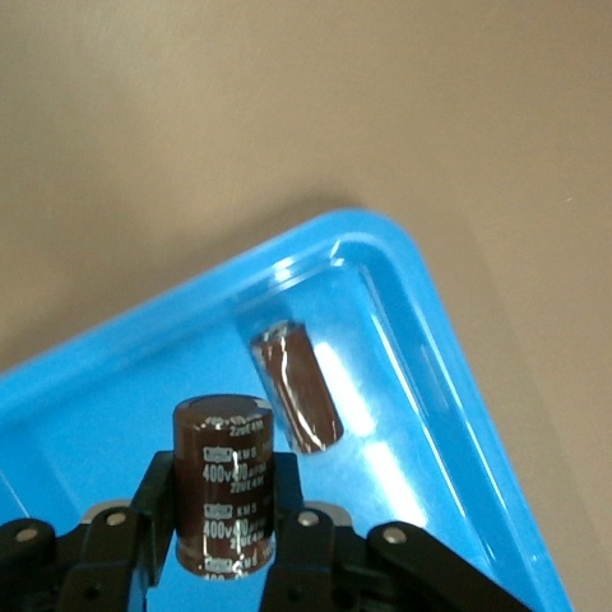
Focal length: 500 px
**Question:** depth from camera for the blue tray @ x=56, y=436
**Answer:** 25.6 cm

**Question:** depth from camera for the dark brown cylindrical capacitor @ x=223, y=432
**Answer:** 13.0 cm

**Question:** What's the dark brown cylindrical capacitor @ x=223, y=432's width?
**Answer:** 2.7 cm

**Question:** Estimate the distance that separates the dark brown cylindrical capacitor @ x=223, y=432 and the blue tray @ x=56, y=436.
**Answer:** 16.1 cm

